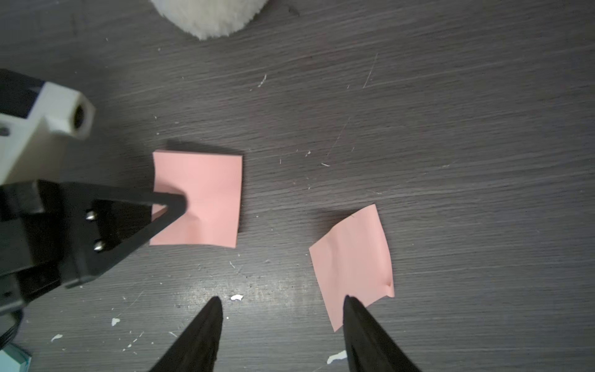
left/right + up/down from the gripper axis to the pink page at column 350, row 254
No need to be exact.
6 cm to the right, then 4 cm down.
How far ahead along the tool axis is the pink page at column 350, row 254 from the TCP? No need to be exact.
8 cm.
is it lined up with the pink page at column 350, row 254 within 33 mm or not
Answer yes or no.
No.
